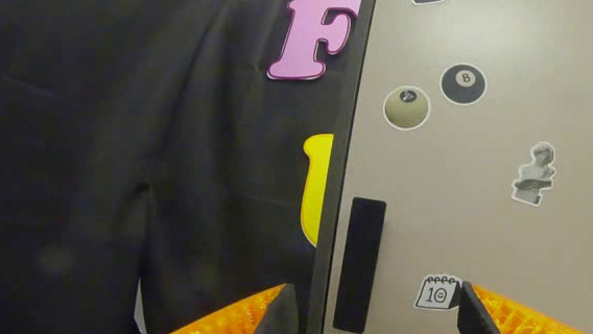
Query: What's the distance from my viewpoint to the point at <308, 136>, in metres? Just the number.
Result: 0.872
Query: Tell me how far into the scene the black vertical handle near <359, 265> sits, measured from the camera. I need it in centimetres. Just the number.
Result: 29.3
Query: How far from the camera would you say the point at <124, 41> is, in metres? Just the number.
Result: 1.016
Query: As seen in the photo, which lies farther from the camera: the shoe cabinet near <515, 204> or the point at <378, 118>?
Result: point at <378, 118>
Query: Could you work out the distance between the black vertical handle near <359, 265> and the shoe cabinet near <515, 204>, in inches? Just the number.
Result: 6.0
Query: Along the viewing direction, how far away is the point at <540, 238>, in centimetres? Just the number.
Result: 23.6
